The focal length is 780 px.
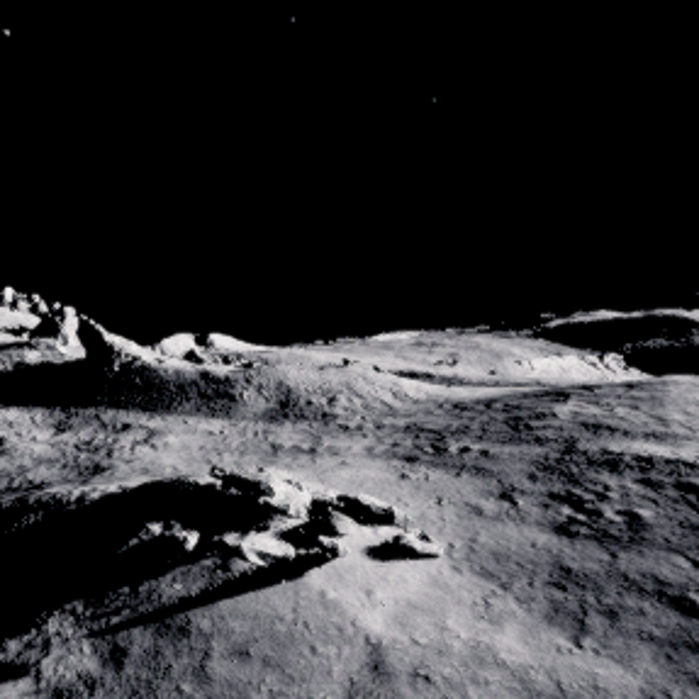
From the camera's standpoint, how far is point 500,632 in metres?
12.0

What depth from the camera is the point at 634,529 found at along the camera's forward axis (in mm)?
16138

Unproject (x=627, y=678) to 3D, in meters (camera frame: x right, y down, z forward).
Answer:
(3.91, 4.68, 10.53)

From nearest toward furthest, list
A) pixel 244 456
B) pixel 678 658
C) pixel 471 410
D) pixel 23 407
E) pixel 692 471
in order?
pixel 678 658, pixel 692 471, pixel 244 456, pixel 471 410, pixel 23 407

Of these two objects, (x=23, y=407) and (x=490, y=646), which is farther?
(x=23, y=407)

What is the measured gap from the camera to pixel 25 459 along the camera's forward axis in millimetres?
32594

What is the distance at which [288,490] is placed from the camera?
53.9 ft

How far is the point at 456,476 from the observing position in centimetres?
2171

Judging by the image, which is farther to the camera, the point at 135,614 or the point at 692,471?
the point at 692,471

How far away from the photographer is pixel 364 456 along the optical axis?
86.2 feet

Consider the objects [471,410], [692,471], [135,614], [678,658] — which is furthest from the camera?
[471,410]

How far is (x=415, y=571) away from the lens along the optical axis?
1450 centimetres

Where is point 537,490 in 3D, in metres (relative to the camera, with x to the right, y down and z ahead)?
(4.78, 3.74, 19.61)

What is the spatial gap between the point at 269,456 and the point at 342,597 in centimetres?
1597

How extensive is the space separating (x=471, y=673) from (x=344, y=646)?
2016mm

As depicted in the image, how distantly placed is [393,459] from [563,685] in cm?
1516

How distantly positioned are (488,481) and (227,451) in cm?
1310

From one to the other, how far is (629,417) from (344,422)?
45.8ft

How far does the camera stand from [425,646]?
11.4 m

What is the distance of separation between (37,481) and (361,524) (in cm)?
1509

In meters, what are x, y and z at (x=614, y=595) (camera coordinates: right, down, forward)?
(4.59, 4.33, 13.10)

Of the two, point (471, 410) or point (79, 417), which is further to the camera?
point (79, 417)

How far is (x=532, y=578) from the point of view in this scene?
1407 centimetres
